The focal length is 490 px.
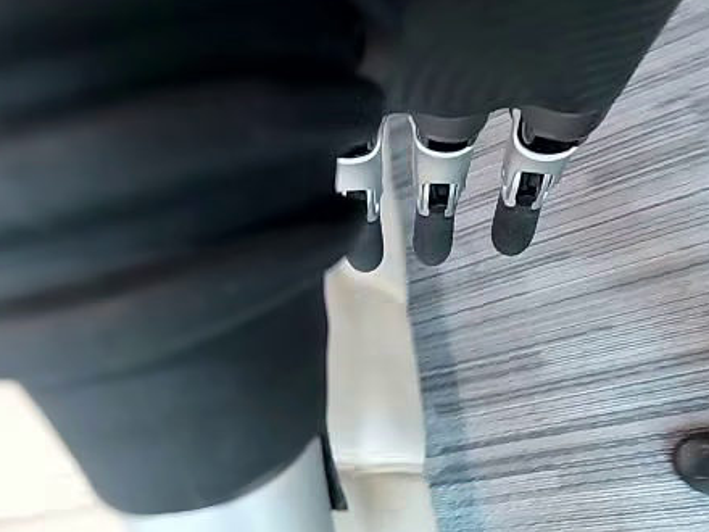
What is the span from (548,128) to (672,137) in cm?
54.5

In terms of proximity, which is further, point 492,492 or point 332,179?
point 492,492

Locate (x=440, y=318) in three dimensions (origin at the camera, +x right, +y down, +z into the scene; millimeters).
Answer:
(111, 67, 615)

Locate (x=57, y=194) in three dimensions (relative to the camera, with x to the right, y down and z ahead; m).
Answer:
(-0.026, -0.006, 0.047)

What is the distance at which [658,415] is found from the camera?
1.580 ft

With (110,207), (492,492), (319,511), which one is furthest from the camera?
(492,492)

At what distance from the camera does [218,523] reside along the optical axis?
64 millimetres

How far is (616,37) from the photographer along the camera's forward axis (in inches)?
2.90

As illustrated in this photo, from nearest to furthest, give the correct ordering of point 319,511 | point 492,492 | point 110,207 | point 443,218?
1. point 110,207
2. point 319,511
3. point 443,218
4. point 492,492

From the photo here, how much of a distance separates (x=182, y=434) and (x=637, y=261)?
0.567 m

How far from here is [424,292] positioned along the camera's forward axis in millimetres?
635

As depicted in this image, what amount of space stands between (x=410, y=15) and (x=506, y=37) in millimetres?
16

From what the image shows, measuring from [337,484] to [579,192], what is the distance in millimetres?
568

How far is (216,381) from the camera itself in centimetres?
6.0

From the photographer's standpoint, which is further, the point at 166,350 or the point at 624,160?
the point at 624,160

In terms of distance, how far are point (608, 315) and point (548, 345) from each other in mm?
72

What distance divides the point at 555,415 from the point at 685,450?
12.9 centimetres

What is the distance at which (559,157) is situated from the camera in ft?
0.419

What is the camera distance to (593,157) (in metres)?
0.572

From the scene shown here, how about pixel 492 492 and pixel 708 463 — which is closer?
pixel 708 463

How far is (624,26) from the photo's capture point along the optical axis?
0.236 feet

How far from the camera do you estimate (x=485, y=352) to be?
0.576 m

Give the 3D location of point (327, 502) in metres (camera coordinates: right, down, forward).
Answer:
(-0.004, 0.037, 0.075)
